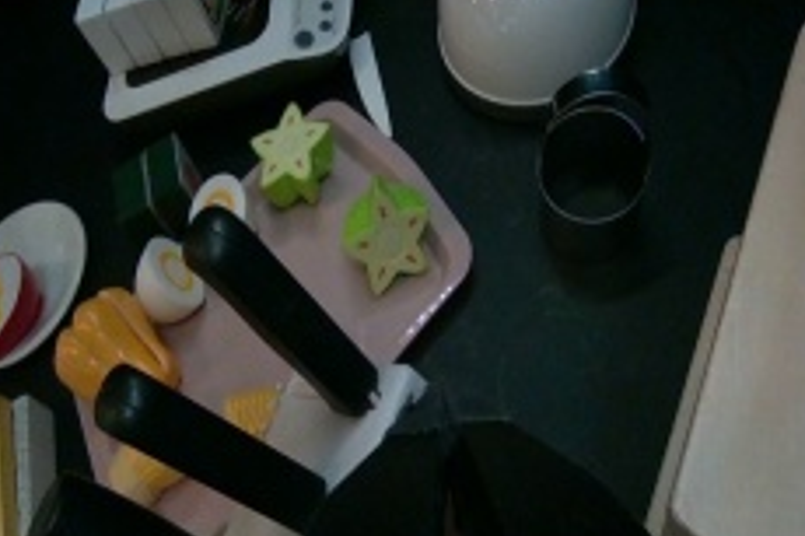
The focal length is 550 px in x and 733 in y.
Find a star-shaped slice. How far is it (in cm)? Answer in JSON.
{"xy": [295, 155], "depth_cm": 33.0}
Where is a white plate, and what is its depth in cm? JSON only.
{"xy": [47, 236], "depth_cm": 39.3}
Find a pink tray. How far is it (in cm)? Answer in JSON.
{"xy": [218, 355], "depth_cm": 32.6}
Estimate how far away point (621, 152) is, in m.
0.285
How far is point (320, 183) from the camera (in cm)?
34.6
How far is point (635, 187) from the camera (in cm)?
28.0
